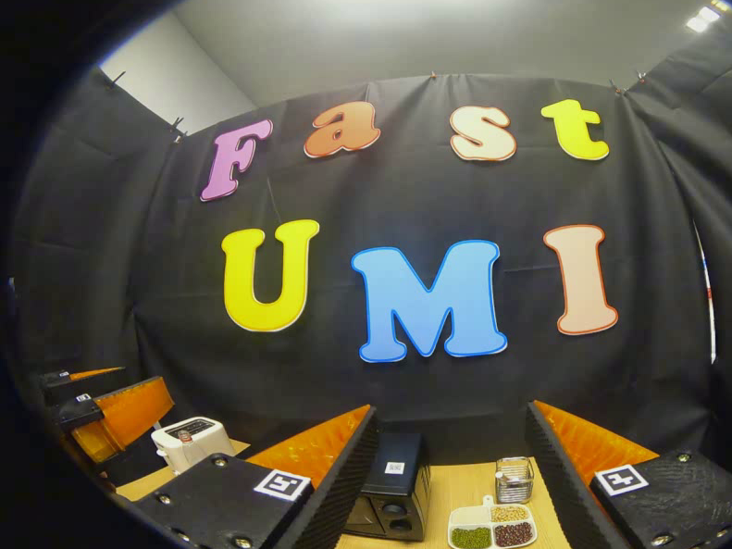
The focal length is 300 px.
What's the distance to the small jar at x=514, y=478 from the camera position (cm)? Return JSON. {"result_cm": 42.7}
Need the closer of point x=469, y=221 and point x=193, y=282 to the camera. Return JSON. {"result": "point x=469, y=221"}
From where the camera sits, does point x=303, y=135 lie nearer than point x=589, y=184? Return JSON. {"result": false}
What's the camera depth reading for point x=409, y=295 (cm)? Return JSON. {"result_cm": 72.9}
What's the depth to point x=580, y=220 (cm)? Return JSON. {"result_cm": 66.2}
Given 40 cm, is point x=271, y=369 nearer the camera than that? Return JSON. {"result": false}
